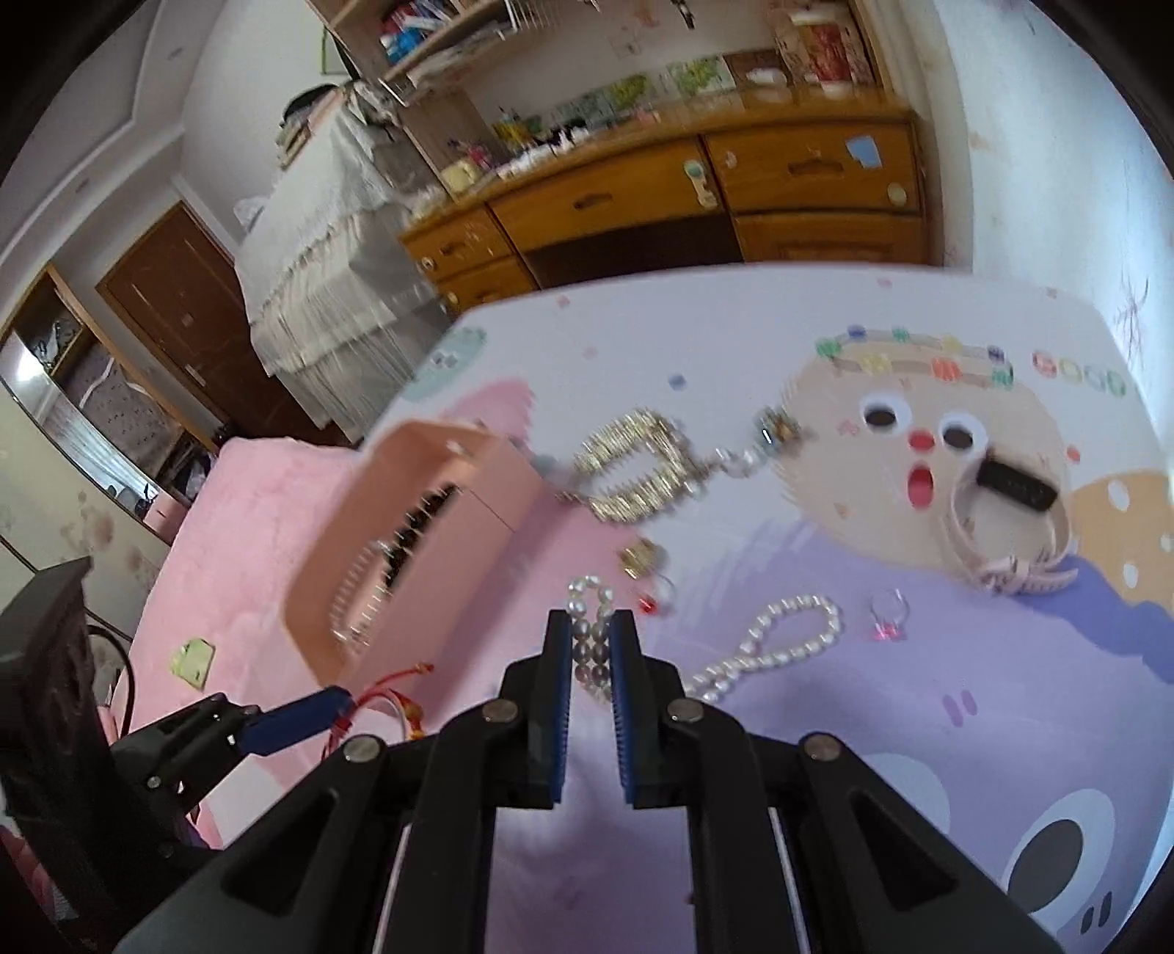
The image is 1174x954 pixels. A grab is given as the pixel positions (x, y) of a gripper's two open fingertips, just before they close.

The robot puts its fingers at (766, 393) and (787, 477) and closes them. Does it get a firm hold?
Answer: Yes

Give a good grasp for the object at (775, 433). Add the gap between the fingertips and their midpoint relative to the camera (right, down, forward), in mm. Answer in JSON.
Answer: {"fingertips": [[773, 390], [786, 478]], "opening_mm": 61, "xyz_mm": [98, -38, 215]}

